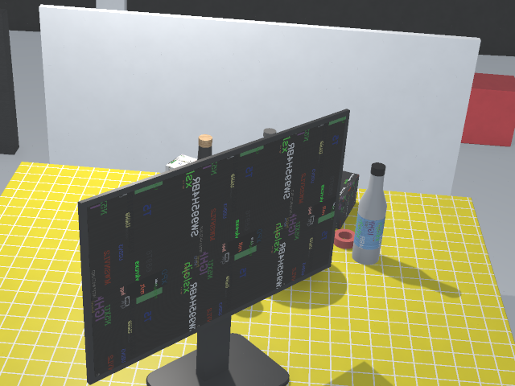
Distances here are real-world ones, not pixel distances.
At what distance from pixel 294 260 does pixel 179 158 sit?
2.166 feet

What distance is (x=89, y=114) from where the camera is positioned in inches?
97.07

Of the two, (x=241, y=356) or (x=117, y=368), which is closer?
(x=117, y=368)

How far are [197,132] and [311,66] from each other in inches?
14.82

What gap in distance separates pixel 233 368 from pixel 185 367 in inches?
3.44

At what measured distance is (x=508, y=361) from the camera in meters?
1.673

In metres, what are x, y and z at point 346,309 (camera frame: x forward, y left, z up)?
(1.783, -0.181, -0.236)

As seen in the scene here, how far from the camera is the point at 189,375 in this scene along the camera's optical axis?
5.165 feet

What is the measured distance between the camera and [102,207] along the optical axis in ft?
3.979

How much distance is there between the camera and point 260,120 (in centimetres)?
244.4

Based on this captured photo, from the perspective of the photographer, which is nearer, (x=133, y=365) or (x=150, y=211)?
(x=150, y=211)

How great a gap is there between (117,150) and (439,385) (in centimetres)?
126.6

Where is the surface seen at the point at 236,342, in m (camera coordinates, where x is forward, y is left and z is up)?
(1.660, 0.040, -0.282)

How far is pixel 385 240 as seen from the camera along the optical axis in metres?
2.012

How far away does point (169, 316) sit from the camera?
1.406 m

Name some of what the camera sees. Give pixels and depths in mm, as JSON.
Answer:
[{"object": "bottle", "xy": [370, 219], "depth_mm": 1865}]

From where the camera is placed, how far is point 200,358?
154.7 cm

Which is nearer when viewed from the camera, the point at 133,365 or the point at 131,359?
the point at 131,359
